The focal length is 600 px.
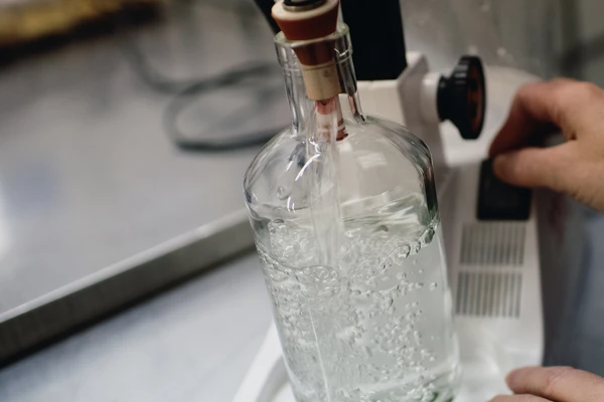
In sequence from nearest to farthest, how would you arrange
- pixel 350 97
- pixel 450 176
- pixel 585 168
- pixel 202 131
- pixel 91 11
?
1. pixel 350 97
2. pixel 585 168
3. pixel 450 176
4. pixel 202 131
5. pixel 91 11

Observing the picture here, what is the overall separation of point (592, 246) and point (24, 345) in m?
0.49

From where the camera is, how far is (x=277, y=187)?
1.12ft

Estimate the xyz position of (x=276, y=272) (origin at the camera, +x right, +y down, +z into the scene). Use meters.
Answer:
(-0.01, 0.04, 0.35)

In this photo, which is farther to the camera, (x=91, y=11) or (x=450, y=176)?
(x=91, y=11)

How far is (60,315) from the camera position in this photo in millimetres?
513

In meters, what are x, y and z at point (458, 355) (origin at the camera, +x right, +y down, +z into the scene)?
(0.10, 0.10, 0.39)

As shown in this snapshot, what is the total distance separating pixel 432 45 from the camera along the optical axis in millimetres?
655

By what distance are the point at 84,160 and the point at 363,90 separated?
486 mm

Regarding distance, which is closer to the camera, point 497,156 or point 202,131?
point 497,156

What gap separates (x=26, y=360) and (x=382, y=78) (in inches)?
14.7

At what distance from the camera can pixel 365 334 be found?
0.35 metres

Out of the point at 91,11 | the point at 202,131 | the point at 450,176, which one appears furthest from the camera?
the point at 91,11

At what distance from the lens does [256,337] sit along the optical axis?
49 cm

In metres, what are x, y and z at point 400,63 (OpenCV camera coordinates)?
(0.07, -0.09, 0.41)

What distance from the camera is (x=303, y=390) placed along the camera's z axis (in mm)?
368

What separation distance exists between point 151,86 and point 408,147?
697 mm

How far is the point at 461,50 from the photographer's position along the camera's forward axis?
67cm

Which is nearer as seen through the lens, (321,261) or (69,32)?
(321,261)

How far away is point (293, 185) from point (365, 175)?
0.13 ft

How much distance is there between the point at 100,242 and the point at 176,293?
12 cm

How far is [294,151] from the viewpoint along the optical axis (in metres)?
0.34

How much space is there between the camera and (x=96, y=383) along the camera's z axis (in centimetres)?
47
